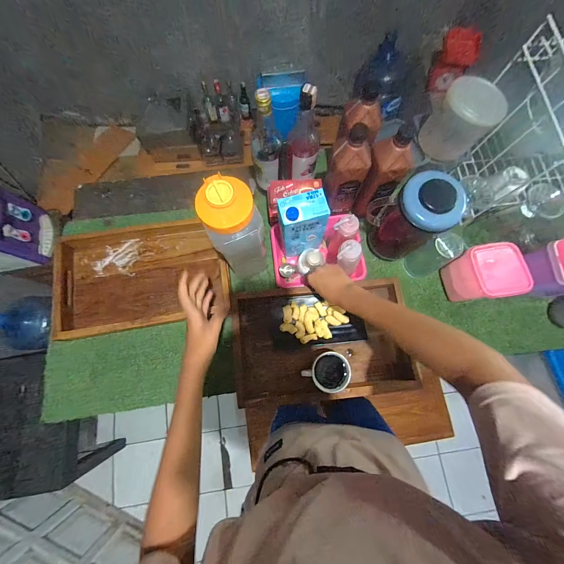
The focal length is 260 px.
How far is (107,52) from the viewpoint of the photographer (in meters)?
1.552

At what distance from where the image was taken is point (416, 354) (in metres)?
0.367

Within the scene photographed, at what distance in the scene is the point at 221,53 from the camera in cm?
145.8

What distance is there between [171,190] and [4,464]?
142.1 centimetres

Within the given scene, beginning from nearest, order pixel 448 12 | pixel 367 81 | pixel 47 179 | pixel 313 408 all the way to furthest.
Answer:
pixel 313 408 < pixel 448 12 < pixel 367 81 < pixel 47 179

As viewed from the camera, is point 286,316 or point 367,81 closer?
point 286,316

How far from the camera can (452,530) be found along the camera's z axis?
21.9 cm

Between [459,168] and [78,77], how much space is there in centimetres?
217.9

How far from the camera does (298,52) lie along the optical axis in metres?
1.398

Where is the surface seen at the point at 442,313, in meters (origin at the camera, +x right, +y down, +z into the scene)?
(0.405, 0.080, 0.651)

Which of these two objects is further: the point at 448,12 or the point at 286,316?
the point at 448,12

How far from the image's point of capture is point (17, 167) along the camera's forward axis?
1569mm

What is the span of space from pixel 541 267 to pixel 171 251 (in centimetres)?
92.6

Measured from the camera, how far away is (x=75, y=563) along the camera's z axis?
42.56 inches

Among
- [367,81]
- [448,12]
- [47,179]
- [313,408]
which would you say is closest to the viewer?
[313,408]

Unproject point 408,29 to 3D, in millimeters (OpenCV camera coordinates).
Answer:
(650, -1294, 1327)

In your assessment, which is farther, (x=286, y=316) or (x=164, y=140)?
(x=164, y=140)

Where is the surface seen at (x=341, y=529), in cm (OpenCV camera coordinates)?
(5.5, 22.6, 23.6)

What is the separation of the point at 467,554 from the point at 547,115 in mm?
688

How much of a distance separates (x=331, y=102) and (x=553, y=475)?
6.474 feet

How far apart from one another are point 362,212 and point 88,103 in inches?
81.40

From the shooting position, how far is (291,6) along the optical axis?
4.152 feet

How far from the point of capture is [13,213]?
3.691ft
